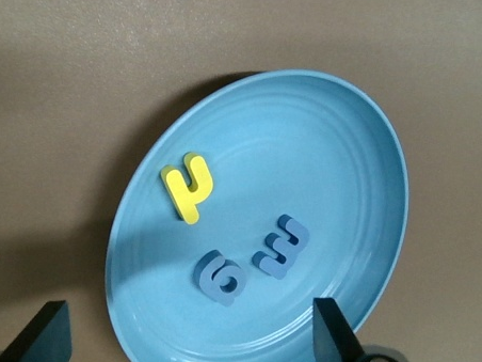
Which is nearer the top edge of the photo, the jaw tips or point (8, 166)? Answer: Point (8, 166) is closer to the top edge than the jaw tips.
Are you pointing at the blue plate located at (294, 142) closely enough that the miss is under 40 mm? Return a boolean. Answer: False
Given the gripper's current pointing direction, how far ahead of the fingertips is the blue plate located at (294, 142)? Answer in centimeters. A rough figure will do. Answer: Estimated 9 cm.
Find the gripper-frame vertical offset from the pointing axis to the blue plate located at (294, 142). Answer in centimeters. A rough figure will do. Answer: You'd move 6 cm up.
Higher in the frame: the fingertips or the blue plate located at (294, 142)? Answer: In the frame, the blue plate located at (294, 142) appears higher than the fingertips.
